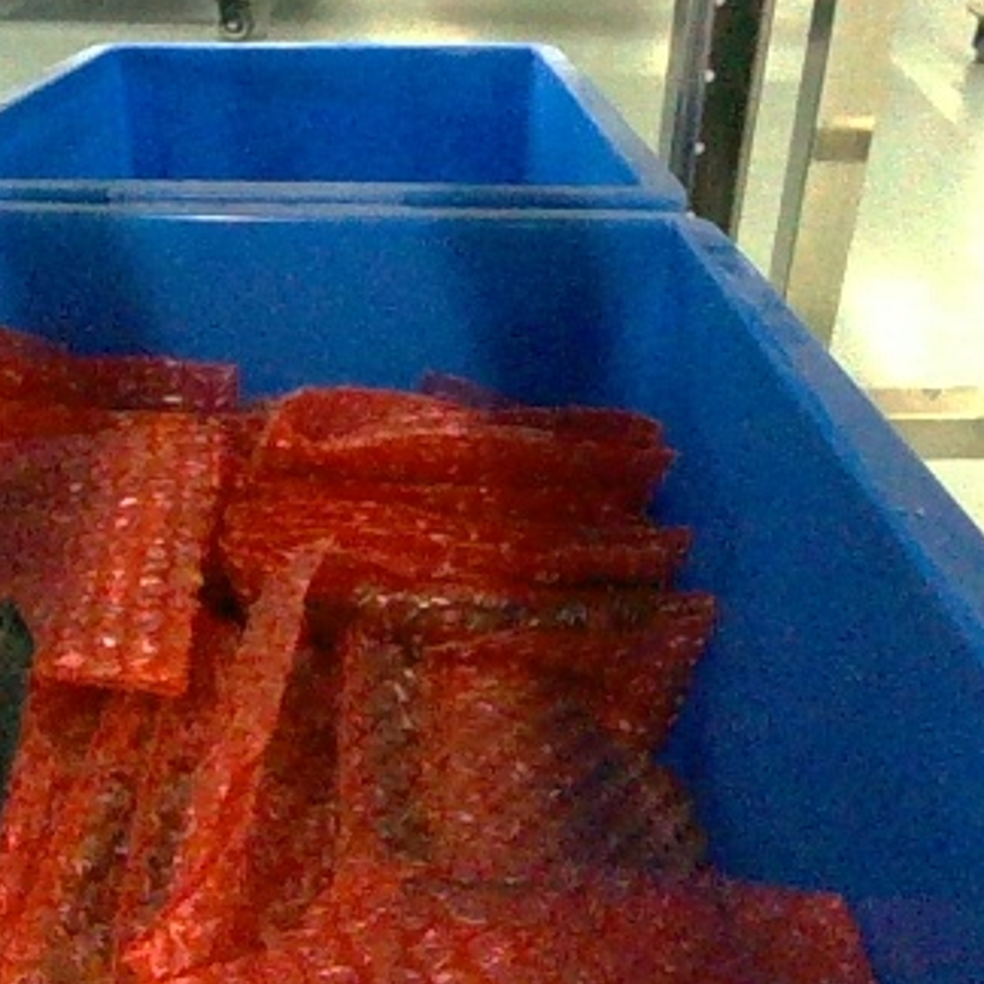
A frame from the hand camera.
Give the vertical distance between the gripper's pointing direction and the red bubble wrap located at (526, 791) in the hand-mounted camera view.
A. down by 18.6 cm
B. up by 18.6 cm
A
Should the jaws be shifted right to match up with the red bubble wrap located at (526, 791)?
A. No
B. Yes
B
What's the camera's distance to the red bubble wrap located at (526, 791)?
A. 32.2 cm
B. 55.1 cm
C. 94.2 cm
A
